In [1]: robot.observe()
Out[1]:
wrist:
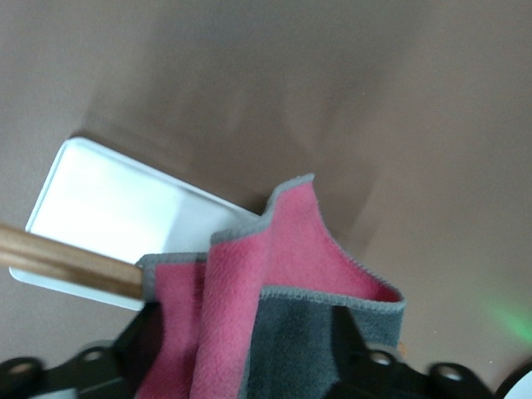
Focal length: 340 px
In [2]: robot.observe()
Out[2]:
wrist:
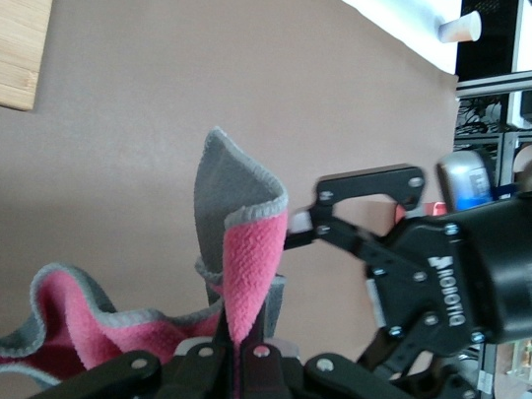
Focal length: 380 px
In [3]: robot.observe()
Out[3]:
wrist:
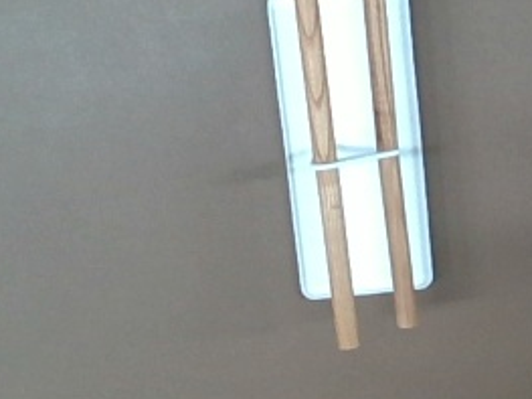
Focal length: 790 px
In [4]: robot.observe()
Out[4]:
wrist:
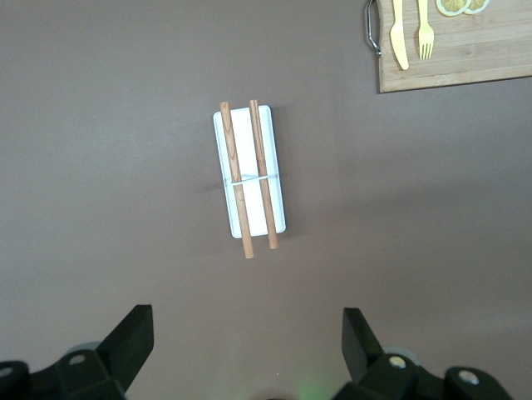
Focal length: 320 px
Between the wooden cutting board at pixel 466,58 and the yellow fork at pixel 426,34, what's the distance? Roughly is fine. 9 cm.
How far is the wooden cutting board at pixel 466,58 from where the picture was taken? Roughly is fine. 57 cm.
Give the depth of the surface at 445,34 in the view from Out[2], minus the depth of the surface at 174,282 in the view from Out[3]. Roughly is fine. 40 cm.
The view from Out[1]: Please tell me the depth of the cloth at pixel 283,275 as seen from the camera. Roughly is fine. 19 cm.
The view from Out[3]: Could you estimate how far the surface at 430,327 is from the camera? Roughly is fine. 62 cm.
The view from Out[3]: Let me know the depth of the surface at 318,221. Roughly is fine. 60 cm.
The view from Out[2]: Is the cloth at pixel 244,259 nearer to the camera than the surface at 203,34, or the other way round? The cloth at pixel 244,259.
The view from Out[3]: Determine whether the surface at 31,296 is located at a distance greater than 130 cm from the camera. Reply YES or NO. NO.
